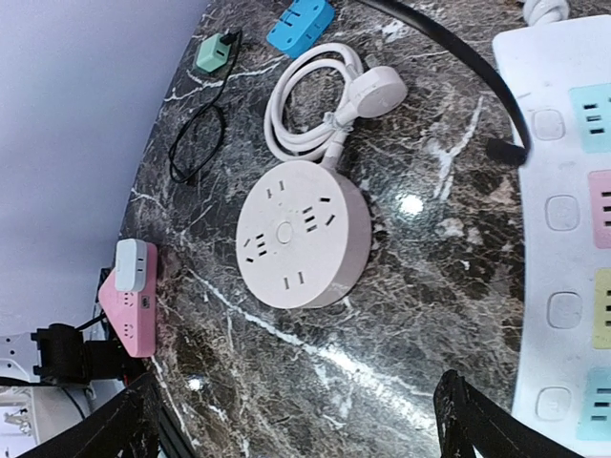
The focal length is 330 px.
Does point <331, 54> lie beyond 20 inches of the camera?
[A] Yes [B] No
B
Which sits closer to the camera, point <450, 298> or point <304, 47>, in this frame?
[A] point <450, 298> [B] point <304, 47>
A
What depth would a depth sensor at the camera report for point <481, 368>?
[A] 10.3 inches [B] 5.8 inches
B
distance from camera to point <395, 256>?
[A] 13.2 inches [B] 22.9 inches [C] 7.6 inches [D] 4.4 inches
C
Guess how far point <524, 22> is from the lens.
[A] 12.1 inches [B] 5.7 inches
B
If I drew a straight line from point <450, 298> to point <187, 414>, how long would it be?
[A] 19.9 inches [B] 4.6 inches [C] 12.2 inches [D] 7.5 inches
C
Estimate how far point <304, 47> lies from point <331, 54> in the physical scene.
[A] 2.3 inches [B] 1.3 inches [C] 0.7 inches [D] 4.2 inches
B
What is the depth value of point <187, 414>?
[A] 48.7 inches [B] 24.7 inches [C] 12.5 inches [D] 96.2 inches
C
